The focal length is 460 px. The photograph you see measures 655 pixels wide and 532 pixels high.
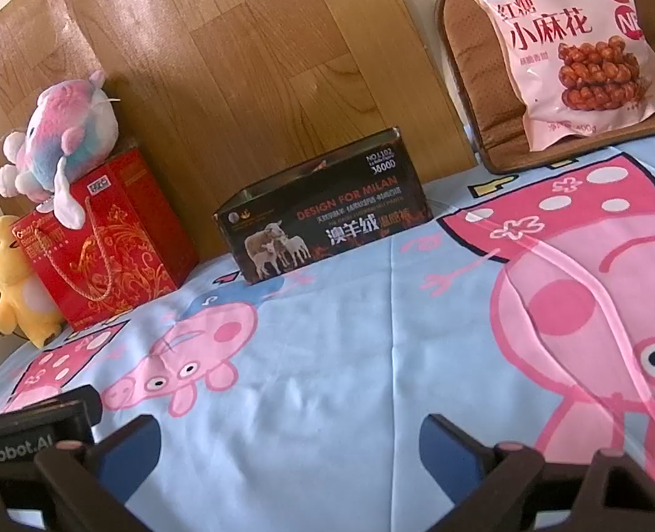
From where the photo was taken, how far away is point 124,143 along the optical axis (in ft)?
2.04

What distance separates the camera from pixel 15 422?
123mm

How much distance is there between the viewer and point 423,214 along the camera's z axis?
1.408 ft

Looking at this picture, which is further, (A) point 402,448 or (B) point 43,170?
(B) point 43,170

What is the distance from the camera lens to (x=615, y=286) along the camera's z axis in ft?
0.76

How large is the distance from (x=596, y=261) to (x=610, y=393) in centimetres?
11.0

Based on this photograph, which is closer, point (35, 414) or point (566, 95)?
point (35, 414)

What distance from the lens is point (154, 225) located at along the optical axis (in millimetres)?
587

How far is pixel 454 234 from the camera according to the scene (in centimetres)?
37.9

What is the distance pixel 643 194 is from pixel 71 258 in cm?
65.7

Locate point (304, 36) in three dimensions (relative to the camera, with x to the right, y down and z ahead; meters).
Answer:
(-0.023, -0.286, 0.531)

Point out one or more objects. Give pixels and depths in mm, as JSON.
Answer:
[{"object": "snack bag", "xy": [570, 34], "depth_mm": 403}, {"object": "tin", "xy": [325, 209], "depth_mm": 436}]

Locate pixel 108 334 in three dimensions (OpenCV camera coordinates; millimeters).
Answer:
(-272, 82, 532)

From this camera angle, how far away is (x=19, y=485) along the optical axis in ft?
0.22

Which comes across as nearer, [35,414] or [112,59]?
[35,414]

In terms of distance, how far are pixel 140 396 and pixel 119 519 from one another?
1.049ft

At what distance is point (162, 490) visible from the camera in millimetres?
239

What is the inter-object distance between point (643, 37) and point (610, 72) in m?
0.07
